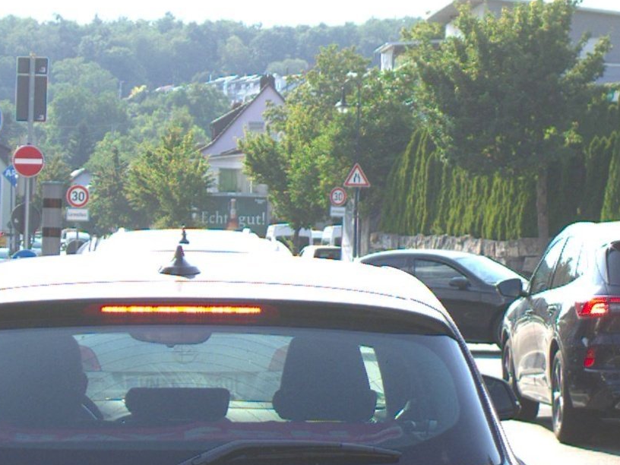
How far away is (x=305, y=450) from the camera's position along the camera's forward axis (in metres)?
5.45

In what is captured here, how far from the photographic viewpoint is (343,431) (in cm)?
556

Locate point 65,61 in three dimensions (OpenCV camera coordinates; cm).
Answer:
(-471, -328, 5009)

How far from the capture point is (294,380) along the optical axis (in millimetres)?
5148

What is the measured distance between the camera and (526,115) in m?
61.5

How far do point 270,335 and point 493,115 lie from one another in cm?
5675

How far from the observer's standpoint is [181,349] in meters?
5.15

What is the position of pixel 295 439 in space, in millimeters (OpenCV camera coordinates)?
(-28, 406, 5138)

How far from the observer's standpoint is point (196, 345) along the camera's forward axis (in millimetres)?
5203

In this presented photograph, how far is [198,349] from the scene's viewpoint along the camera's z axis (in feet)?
16.7

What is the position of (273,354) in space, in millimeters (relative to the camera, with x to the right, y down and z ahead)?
(-74, 244, 5261)

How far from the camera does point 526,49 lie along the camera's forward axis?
61671mm

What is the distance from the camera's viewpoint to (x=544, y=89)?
6162cm
